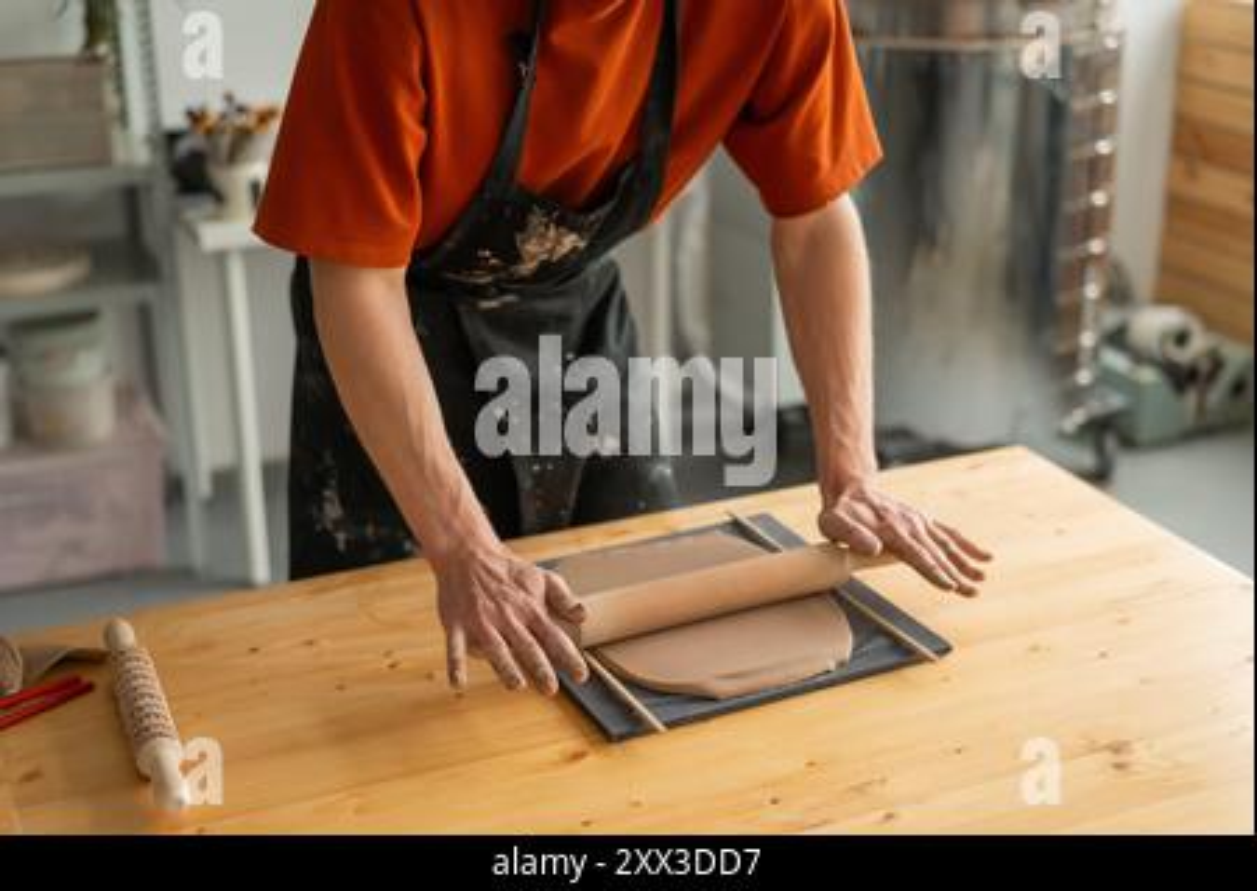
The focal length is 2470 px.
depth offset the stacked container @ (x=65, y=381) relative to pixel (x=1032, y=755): 1.72 meters.
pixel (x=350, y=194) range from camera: 2.22 meters.
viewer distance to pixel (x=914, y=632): 2.33 meters.
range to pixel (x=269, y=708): 2.23 meters.
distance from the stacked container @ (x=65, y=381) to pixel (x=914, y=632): 1.93 meters.
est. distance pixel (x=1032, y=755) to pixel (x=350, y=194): 0.78 meters.
